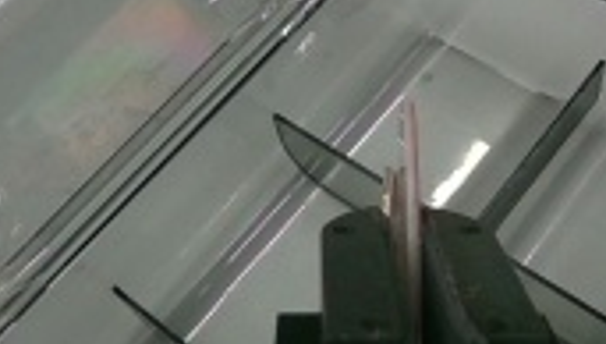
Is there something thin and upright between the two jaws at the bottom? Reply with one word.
Yes
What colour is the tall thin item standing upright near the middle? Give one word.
Pink
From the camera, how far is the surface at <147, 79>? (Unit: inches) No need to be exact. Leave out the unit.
8
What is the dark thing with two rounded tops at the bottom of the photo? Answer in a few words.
A gripper's jaws
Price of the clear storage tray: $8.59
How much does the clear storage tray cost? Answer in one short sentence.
The clear storage tray costs $8.59.
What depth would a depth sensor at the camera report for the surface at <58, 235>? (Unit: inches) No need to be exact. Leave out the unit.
7
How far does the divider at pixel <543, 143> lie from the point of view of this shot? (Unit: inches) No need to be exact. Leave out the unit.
7
